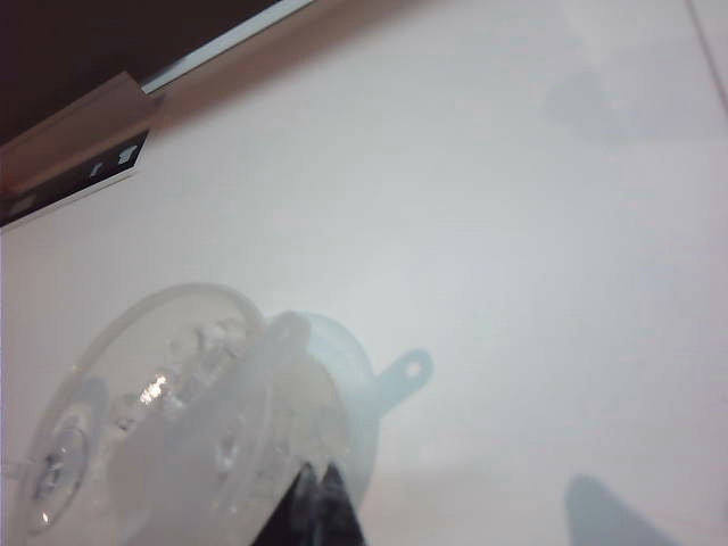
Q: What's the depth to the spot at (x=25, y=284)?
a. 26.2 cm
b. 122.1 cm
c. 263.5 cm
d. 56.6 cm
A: d.
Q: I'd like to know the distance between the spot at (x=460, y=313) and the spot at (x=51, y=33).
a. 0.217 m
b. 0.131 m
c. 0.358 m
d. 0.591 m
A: d.
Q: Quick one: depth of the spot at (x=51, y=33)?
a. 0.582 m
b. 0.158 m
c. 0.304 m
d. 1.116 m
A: a.
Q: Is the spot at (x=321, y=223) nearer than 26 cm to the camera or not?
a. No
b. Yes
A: a.
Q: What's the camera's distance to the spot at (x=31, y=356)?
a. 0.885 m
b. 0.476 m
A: b.
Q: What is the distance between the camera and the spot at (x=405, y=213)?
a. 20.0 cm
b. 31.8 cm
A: b.
